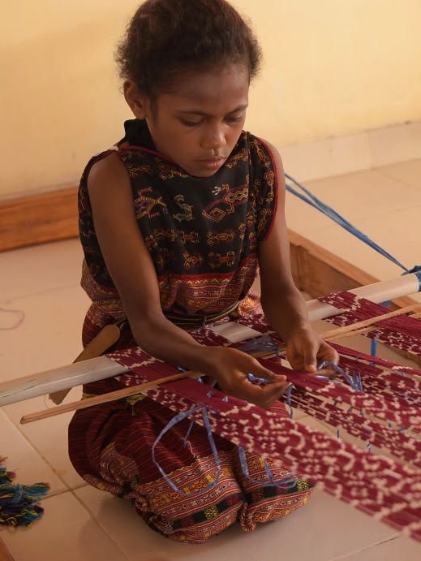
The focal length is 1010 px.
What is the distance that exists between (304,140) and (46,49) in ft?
3.20

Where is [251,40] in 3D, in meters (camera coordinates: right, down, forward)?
(0.07, -0.38, 1.61)

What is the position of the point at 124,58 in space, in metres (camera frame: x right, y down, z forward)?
(-0.14, -0.37, 1.66)

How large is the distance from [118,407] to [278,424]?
470 millimetres

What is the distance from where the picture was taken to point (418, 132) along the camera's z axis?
3.66 metres

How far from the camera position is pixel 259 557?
1.58 metres

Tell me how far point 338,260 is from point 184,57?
3.58 ft

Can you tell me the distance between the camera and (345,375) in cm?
154

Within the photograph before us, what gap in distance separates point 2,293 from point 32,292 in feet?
0.27

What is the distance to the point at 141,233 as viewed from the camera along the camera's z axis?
1.68m

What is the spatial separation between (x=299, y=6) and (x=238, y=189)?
1803 millimetres

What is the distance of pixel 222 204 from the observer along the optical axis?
67.9 inches

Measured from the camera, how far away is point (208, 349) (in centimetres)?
152

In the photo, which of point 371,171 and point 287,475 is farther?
point 371,171

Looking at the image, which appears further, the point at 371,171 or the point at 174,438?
the point at 371,171

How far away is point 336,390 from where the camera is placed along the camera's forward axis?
4.66ft

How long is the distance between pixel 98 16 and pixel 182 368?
181 centimetres

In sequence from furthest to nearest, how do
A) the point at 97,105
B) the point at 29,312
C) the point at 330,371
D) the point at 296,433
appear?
the point at 97,105
the point at 29,312
the point at 330,371
the point at 296,433

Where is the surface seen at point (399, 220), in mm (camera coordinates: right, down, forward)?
(572, -182, 3037)

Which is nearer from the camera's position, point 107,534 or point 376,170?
point 107,534

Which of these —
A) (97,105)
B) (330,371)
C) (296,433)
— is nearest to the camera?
(296,433)

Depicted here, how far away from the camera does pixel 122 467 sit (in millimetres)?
1676

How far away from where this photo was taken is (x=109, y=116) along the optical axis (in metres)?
3.21
